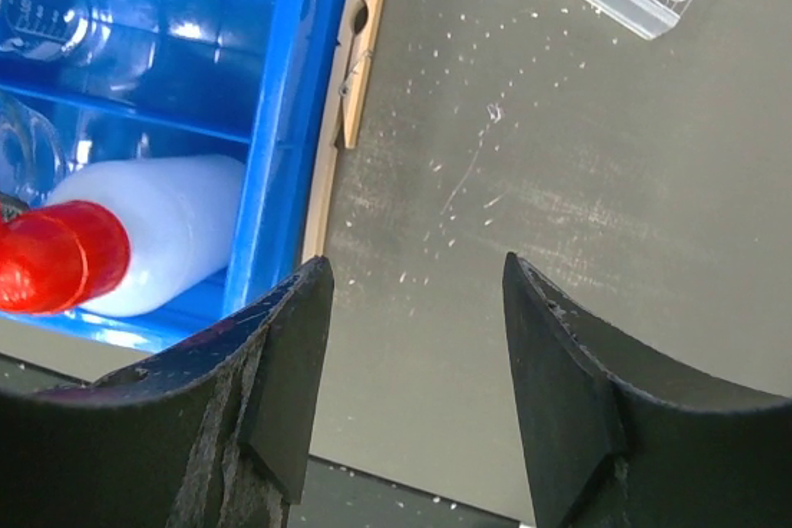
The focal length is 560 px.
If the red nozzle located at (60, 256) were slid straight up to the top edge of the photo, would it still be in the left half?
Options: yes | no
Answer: yes
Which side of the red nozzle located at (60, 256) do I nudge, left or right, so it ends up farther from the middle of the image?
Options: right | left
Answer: right
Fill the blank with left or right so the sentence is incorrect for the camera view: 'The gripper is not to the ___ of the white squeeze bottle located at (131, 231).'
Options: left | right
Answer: right
